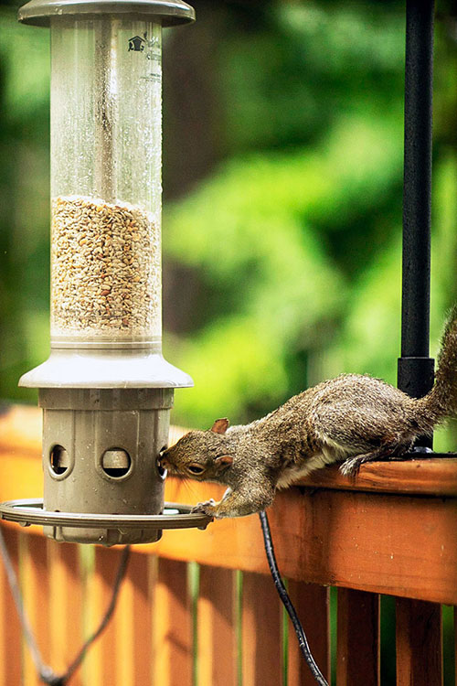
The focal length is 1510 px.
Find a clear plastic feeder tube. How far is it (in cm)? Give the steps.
Position in the image: (105, 179)
Edges: (105, 15), (105, 341)
Span in pixels = 341 − 15 = 326 px
True span ≈ 30.5 cm
Distance from the camera = focal length × true span / span in pixels = 1510 × 30.5 / 326 = 141.3 cm
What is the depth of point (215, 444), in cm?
145.6
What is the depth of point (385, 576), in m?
1.307
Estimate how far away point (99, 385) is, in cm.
135.2
